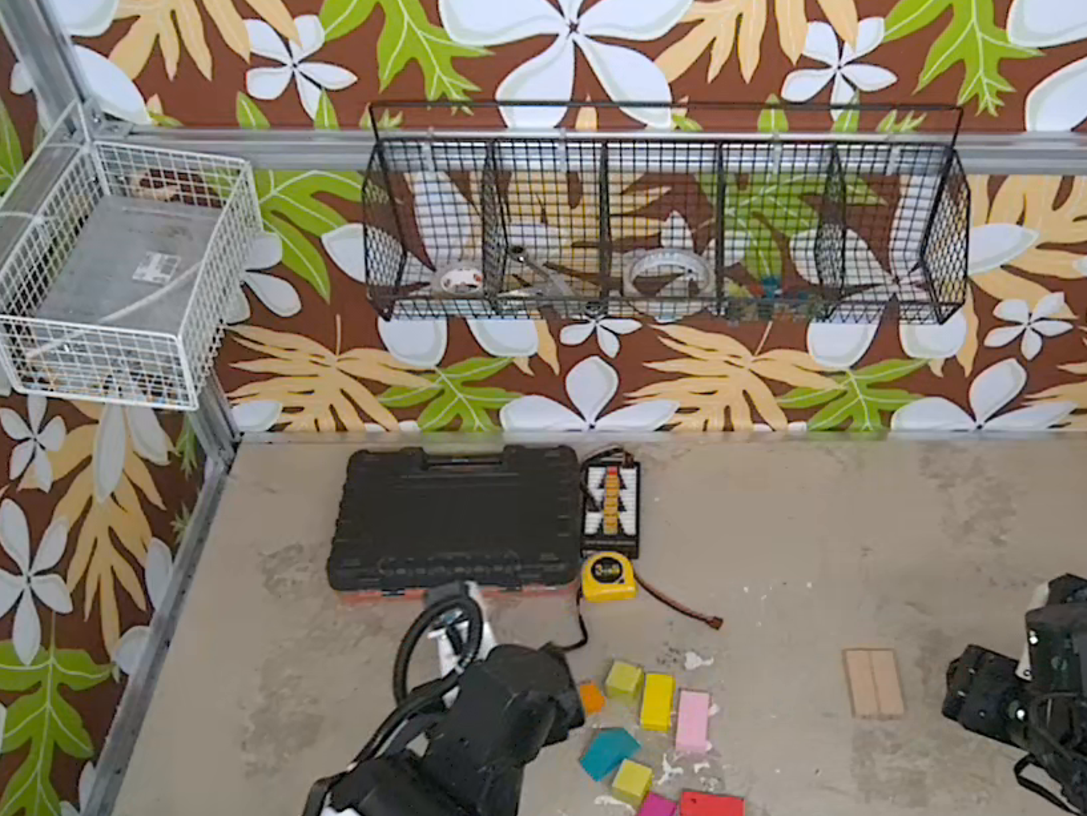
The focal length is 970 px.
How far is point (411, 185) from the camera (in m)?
0.987
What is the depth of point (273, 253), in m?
1.055
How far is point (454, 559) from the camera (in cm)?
103.8
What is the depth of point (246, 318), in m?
1.134
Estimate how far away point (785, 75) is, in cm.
90.7
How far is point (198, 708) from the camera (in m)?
0.996
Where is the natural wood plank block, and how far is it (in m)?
(874, 686), 0.990 m
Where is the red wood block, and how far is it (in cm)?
(716, 812), 92.0 cm
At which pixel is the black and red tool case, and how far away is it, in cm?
(410, 525), 109.8 cm
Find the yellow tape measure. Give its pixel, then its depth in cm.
(607, 575), 107.0 cm
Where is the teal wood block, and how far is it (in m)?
(603, 748), 0.968 m
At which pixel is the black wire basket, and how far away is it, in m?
(498, 209), 0.982 m
